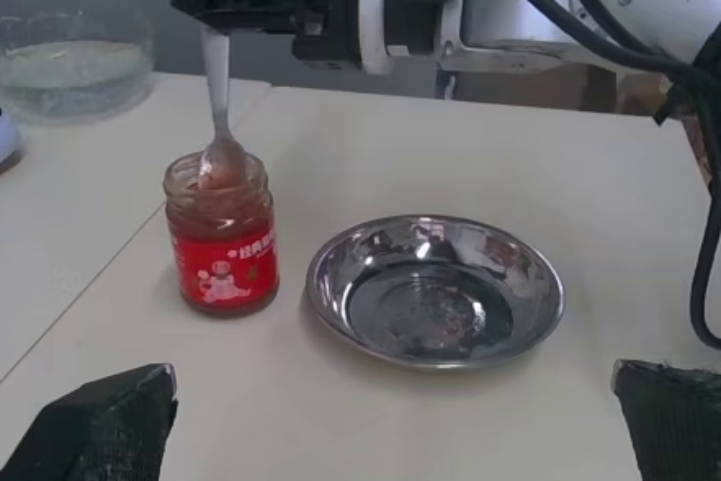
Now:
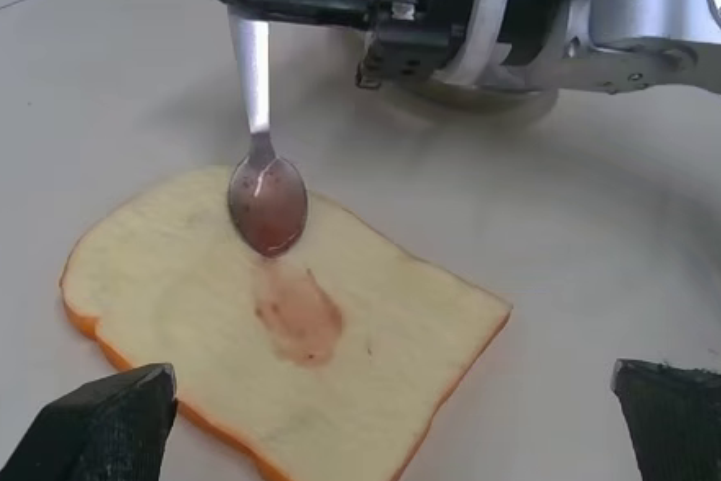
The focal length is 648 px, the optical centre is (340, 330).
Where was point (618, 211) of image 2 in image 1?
hidden
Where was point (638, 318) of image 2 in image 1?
out of view
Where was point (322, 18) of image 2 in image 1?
moved
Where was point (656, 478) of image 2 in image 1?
on the gripper
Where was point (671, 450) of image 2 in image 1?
on the gripper
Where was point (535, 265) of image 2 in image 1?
out of view
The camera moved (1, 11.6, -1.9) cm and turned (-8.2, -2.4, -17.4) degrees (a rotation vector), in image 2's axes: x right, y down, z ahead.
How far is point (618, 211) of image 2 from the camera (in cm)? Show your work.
Match in image 1: hidden, so can't triangulate
Estimated depth ≈ 31.5 cm
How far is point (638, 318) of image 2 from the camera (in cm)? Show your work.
Match in image 1: out of view, so can't triangulate
Estimated depth ≈ 26.7 cm
